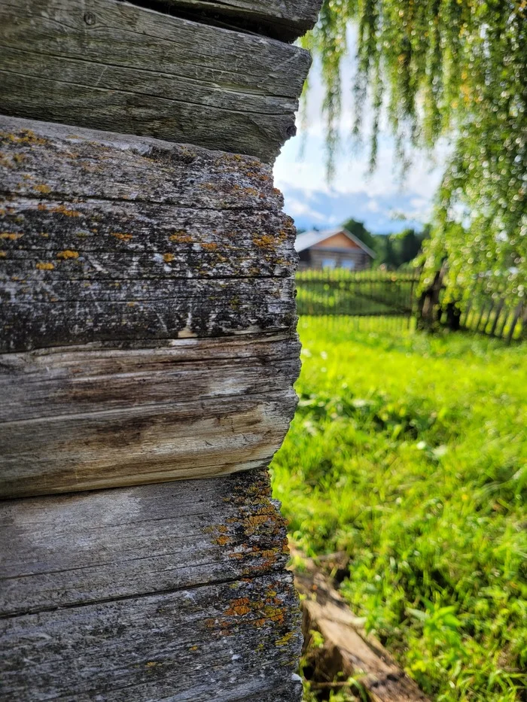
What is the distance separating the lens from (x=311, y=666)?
2.42 metres

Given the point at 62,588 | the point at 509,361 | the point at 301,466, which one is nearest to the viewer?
the point at 62,588

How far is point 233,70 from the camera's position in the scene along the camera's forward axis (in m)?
1.14

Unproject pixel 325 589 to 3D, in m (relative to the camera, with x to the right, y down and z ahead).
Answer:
(0.33, 1.26, 2.73)

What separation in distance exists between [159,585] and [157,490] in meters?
0.19

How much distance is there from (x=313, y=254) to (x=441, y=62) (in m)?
43.4

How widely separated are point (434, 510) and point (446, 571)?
0.56 m

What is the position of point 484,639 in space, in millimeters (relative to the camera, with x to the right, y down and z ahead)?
(1025, 1340, 2387)

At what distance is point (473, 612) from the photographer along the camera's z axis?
255cm

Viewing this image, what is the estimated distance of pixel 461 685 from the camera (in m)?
2.12

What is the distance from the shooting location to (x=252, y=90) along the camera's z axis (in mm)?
1167

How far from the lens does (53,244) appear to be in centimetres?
93

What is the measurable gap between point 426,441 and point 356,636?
7.03 ft

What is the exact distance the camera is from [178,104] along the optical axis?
1.13m

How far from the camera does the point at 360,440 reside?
4.14m

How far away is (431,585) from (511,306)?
2194 millimetres

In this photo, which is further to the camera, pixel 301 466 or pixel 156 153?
pixel 301 466

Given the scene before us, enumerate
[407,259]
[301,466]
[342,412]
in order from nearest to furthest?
[301,466]
[342,412]
[407,259]

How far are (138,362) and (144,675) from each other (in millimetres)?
619

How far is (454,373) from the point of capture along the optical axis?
6125mm

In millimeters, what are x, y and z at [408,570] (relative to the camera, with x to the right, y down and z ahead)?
(775, 1175, 2752)
